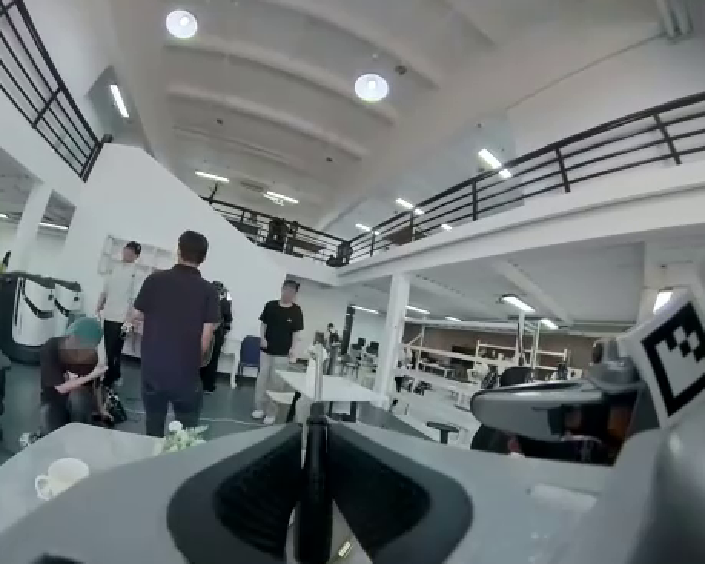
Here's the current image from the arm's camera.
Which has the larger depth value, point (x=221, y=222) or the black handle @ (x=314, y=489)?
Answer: point (x=221, y=222)
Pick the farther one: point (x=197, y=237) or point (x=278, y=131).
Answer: point (x=278, y=131)
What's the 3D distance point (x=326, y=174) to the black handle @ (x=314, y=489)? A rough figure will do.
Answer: about 26 feet
